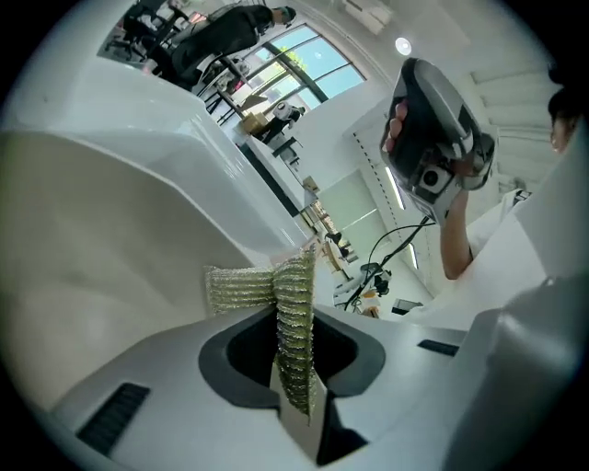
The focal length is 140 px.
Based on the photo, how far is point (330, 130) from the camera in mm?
3360

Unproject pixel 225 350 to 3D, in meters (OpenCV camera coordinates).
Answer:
(-0.030, 0.053, 0.048)

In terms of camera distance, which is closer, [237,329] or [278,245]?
[237,329]

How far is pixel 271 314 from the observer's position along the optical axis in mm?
88

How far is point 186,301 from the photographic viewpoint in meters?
0.09

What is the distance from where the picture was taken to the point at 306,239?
26.6cm

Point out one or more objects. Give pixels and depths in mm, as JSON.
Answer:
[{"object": "scrubber", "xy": [287, 314], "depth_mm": 86}]

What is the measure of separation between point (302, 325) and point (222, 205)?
0.17 m

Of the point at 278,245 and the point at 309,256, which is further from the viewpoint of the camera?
the point at 278,245

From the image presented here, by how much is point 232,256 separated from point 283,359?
0.286ft

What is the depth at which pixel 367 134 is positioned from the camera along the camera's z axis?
2888 millimetres

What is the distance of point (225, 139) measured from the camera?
196mm

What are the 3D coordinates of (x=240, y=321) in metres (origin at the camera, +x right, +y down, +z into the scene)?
(-0.031, 0.053, 0.073)

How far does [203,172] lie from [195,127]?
85 mm

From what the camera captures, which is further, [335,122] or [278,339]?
[335,122]

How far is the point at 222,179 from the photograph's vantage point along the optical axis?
0.569 feet

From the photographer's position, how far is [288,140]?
745 mm

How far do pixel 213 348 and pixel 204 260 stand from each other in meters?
0.07
